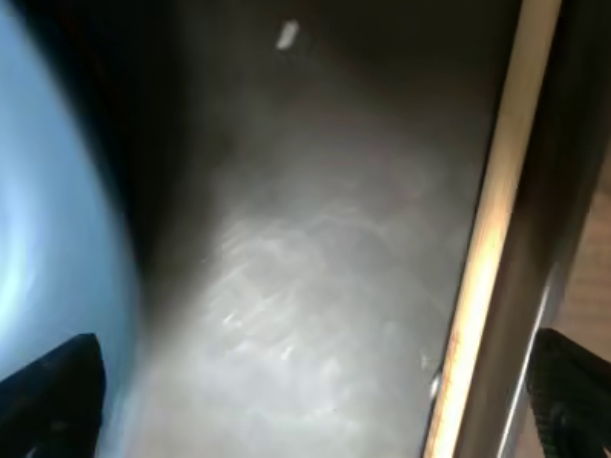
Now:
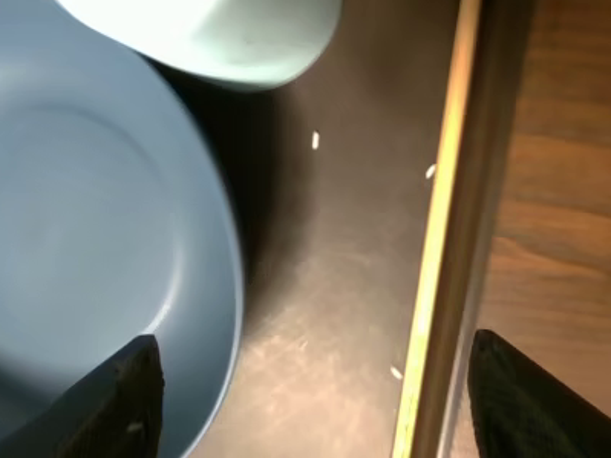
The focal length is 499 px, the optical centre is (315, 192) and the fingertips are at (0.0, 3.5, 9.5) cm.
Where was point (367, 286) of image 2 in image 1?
[380, 267]
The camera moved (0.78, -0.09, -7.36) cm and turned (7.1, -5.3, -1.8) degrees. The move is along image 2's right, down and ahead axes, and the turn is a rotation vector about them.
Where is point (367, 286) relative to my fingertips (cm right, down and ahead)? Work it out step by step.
Match in image 1: (380, 267)
Lens distortion: small
With the camera's turn undone = (380, 267) rotated by (-7.1, 5.3, 1.8) degrees = (427, 336)
Parallax in x = 427 - 367 = 60 px
Pixels from centre = 427 - 315 = 112 px
Depth = (focal length * move right - pixels from centre * move ahead) / parallax = (499 * 0.78 - 112 * (-7.36)) / 60 = (389.22 - (-824.32)) / 60 = 1213.54 / 60 = 20.2 cm
Right of the camera = (x - centre x) * depth / focal length = (367 - 315) * 20.2 / 499 = 2.1 cm
Down from the camera = (y - centre y) * depth / focal length = (286 - 192) * 20.2 / 499 = 3.8 cm
Offset = (right, down, depth) - fingertips = (2.1, 3.8, 20.2) - (0.0, 3.5, 9.5) = (2.1, 0.3, 10.7) cm
Would closing now pinch that exact spot? no
